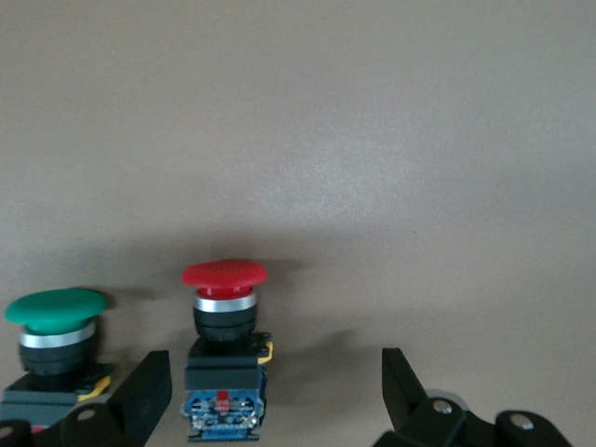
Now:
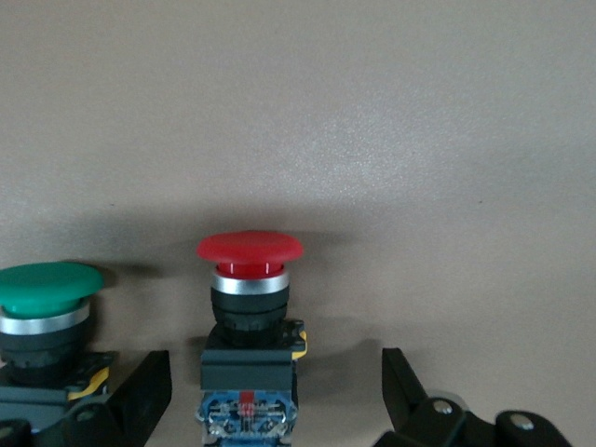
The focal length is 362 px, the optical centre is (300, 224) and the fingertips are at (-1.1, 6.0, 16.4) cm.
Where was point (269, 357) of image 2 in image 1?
[240, 362]
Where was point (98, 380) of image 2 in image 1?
[101, 385]
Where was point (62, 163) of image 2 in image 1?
[72, 207]
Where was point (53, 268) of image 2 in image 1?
[65, 294]
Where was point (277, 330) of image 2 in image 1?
[248, 340]
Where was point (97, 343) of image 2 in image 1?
[100, 355]
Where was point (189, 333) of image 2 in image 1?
[177, 345]
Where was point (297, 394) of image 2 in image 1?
[266, 394]
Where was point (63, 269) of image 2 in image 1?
[73, 294]
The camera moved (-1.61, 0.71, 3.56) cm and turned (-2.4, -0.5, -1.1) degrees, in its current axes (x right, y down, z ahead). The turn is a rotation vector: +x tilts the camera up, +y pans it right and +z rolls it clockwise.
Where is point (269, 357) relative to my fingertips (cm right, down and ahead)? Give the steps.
Same point in image 1: (240, 362)
Lens distortion: small
Without the rotation = (240, 362) rotated by (2.4, 0.5, 1.1) degrees = (242, 344)
Disparity in x = 242 − 269 = -27 px
Pixels from centre = 242 − 300 = -58 px
Depth = (focal length × move right − pixels from centre × move ahead) / disparity = (362 × (-1.61) − (-58) × 3.56) / (-27) = (-582.82 − (-206.48)) / (-27) = -376.34 / (-27) = 13.9 cm
Right of the camera = (x − centre x) × depth / focal length = (269 − 300) × 13.9 / 362 = -1.2 cm
Down from the camera = (y − centre y) × depth / focal length = (357 − 224) × 13.9 / 362 = 5.1 cm
From the fingertips = (right, down, depth) − fingertips = (-1.2, 5.1, 13.9) − (-1.1, 6.0, 16.4) = (-0.1, -0.9, -2.5) cm
Would closing now pinch that exact spot? maybe
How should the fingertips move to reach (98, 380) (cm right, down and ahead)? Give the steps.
Same point in image 1: (101, 385)
Lens distortion: small
Without the rotation = (101, 385) rotated by (2.4, 0.5, 1.1) degrees = (106, 363)
Disparity in y = 363 − 380 = -17 px
Pixels from centre = 363 − 224 = 139 px
Depth = (focal length × move down − pixels from centre × move ahead) / disparity = (362 × 0.71 − 139 × 3.56) / (-17) = (257.02 − 494.84) / (-17) = -237.82 / (-17) = 14.0 cm
Right of the camera = (x − centre x) × depth / focal length = (98 − 300) × 14.0 / 362 = -7.8 cm
Down from the camera = (y − centre y) × depth / focal length = (380 − 224) × 14.0 / 362 = 6.0 cm
From the fingertips = (right, down, depth) − fingertips = (-7.8, 6.0, 14.0) − (-1.1, 6.0, 16.4) = (-6.7, 0.0, -2.4) cm
Would closing now pinch that exact spot? no
